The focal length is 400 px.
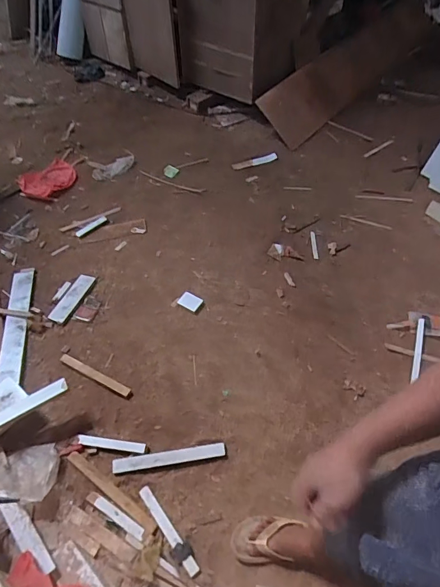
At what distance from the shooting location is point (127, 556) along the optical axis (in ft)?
3.659

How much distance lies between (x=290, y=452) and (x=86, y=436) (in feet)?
2.171

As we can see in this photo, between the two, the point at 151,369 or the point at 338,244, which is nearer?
the point at 151,369

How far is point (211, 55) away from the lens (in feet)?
8.018

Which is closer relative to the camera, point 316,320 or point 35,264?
point 316,320

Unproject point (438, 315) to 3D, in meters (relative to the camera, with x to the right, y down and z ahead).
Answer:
(0.906, 0.092, 1.659)

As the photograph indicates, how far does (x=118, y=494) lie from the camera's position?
3.992 feet

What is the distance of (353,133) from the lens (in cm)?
254.5

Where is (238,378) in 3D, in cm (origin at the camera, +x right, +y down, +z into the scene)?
(6.6, 31.0, 146.0)

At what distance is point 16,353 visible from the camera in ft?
4.875

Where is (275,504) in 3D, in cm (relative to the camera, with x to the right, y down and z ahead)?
(16.9, 64.4, 122.4)

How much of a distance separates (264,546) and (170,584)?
27.0 cm

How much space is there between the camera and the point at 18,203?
6.789 ft

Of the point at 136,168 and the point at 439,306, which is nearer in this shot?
the point at 439,306

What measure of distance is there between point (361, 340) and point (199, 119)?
1.793 metres

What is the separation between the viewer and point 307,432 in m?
1.320

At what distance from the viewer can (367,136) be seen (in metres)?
2.568

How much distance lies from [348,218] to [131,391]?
137.9 cm

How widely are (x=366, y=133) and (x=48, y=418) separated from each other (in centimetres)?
240.2

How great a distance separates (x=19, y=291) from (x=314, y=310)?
123.7 cm

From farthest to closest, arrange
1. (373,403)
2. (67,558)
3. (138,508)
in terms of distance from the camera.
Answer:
(373,403) > (138,508) > (67,558)

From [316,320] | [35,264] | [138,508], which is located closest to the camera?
[138,508]

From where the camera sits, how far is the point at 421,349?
5.075 feet
